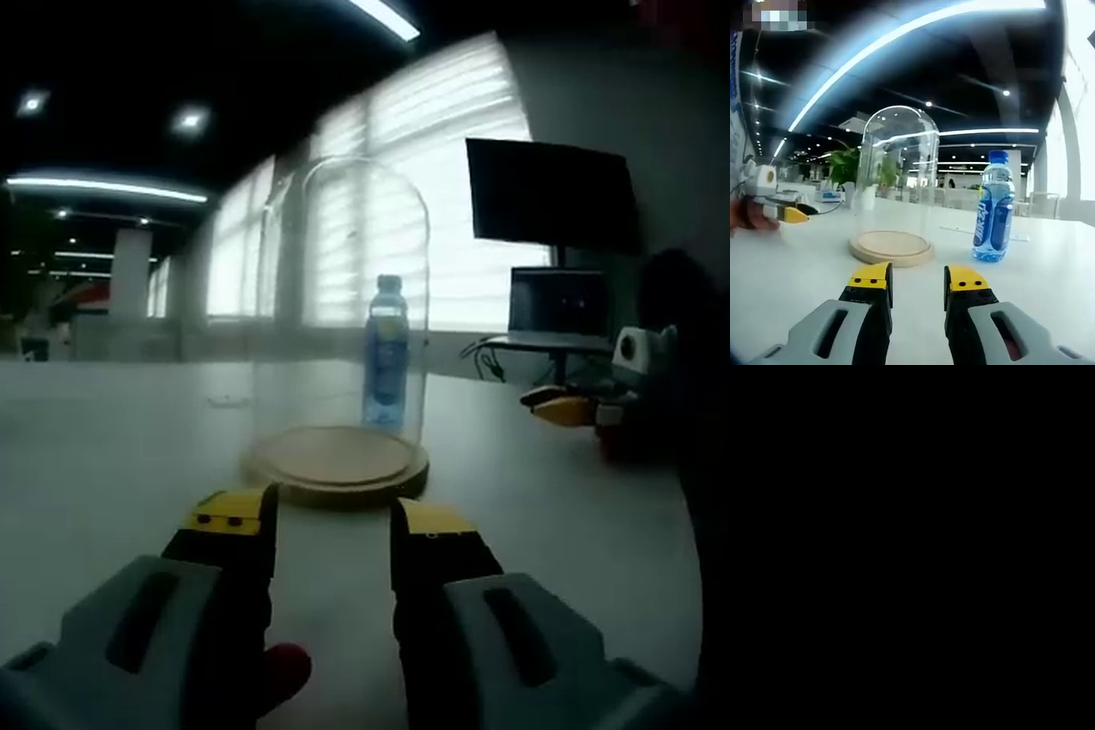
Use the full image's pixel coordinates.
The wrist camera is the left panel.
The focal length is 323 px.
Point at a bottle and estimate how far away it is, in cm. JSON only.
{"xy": [384, 358], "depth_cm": 25.6}
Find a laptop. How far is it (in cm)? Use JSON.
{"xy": [555, 312], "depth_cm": 91.0}
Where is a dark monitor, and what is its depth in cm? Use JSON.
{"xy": [552, 195], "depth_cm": 78.9}
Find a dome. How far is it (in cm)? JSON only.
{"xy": [350, 304], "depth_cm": 25.1}
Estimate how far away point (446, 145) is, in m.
1.503
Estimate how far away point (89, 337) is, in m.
0.877
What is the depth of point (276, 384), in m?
0.269
